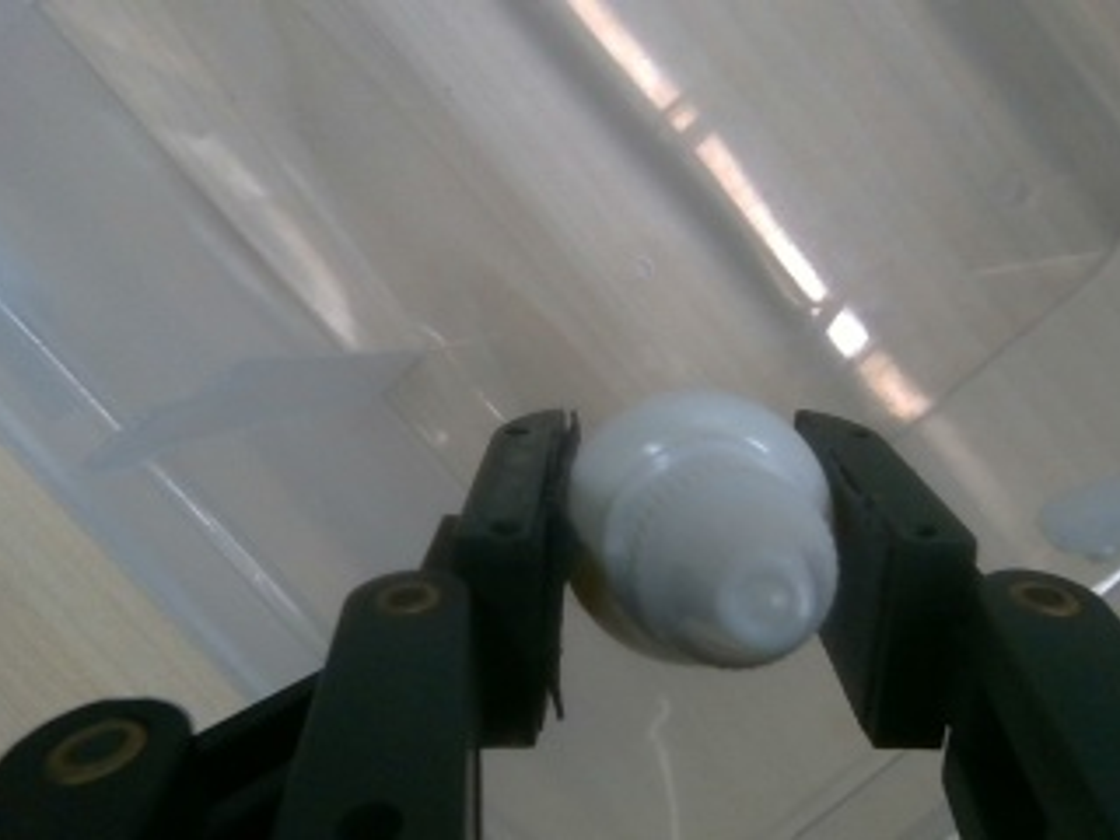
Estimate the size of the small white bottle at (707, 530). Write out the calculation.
Actual span ~ 2.6 cm
Opposite edges: (579, 530), (827, 530)
Span in pixels = 827 - 579 = 248 px
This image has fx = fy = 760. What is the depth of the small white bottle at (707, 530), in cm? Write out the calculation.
Depth = focal length * actual span / span in pixels = 760 * 2.6 / 248 = 8.0 cm
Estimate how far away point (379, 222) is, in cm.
18.3
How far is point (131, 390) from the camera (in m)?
0.189
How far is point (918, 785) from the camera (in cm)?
20.5
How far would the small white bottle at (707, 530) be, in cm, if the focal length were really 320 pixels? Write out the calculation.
Depth = focal length * actual span / span in pixels = 320 * 2.6 / 248 = 3.4 cm
